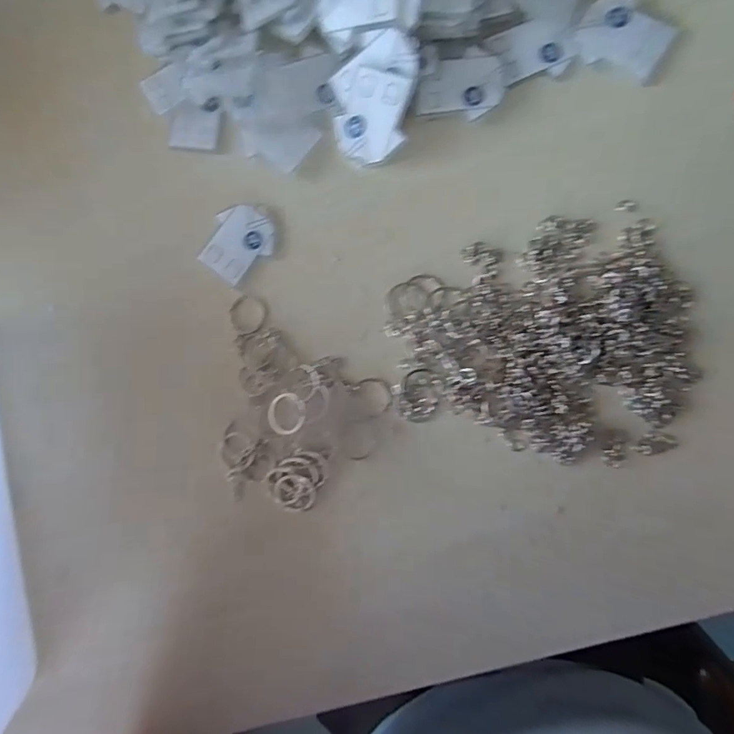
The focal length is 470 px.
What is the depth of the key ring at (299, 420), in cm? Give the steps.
Opposite edges: (286, 392), (286, 436)
Physical span ≈ 2.7 cm
Apparent span = 436 - 392 = 44 px
Distance = focal length × physical span / apparent span = 470 × 2.7 / 44 = 28.8 cm
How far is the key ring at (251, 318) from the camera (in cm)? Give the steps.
Opposite edges: (245, 294), (245, 337)
Physical span ≈ 2.8 cm
Apparent span = 337 - 294 = 43 px
Distance = focal length × physical span / apparent span = 470 × 2.8 / 43 = 30.6 cm
